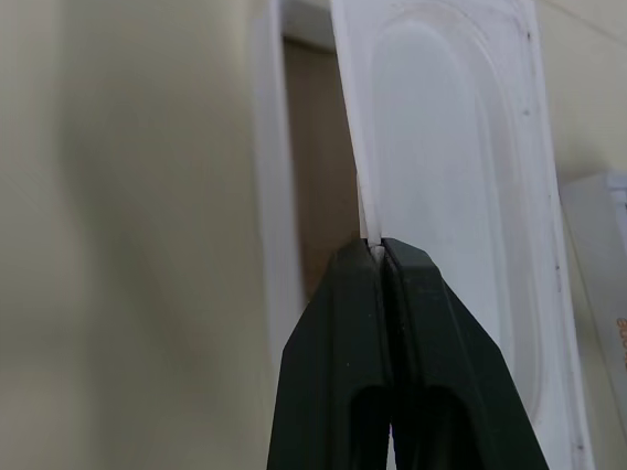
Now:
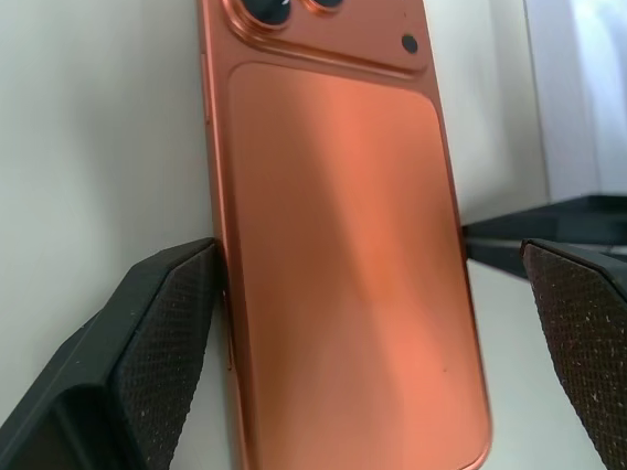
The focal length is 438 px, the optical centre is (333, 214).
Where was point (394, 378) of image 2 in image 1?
out of view
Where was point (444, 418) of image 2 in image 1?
out of view
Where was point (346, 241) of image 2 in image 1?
out of view
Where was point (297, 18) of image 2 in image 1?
out of view
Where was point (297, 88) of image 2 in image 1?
out of view
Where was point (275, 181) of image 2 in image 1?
out of view
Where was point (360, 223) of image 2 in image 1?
out of view
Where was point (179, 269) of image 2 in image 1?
on the gripper
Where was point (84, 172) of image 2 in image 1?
out of view
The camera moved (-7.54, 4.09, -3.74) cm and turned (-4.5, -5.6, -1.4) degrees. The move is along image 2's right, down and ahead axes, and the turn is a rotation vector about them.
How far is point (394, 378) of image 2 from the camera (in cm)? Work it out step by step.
Same point in image 1: out of view, so can't triangulate
Estimated depth ≈ 10.2 cm
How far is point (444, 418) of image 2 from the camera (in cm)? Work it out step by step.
Same point in image 1: out of view, so can't triangulate
Estimated depth ≈ 10.7 cm
